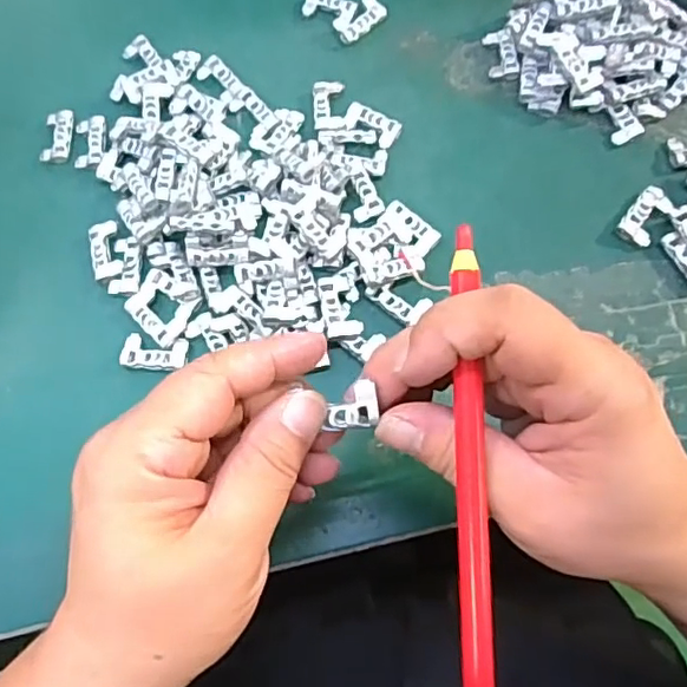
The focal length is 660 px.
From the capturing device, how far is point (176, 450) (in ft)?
0.612

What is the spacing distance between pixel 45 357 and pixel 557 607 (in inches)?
11.54

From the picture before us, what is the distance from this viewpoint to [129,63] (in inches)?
14.16

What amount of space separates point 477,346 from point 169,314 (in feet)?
0.568

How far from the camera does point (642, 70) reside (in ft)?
1.118

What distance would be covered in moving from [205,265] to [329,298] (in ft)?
0.205

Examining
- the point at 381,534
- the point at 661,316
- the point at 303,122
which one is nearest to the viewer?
the point at 381,534

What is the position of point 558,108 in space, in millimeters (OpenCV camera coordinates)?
(112, -123, 346)

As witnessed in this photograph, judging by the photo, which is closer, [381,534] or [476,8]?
[381,534]

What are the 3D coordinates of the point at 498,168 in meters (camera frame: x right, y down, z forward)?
(0.080, -0.091, 0.342)

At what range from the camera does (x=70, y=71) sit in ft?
1.184

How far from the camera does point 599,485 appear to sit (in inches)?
7.56

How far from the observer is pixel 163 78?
1.135 ft

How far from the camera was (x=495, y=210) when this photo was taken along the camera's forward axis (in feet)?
1.095

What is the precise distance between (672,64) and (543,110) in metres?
0.069

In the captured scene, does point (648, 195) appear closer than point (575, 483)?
No

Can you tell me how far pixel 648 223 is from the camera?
32.4cm

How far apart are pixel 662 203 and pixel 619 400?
0.593 feet

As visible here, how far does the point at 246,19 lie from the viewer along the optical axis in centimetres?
37.1

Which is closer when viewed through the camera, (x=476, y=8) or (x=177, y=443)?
(x=177, y=443)

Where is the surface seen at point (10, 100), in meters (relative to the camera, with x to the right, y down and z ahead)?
(-0.188, -0.137, 0.354)

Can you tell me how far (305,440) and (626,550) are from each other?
99 millimetres

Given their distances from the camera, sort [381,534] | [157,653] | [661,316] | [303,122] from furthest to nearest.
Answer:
[303,122] → [661,316] → [381,534] → [157,653]
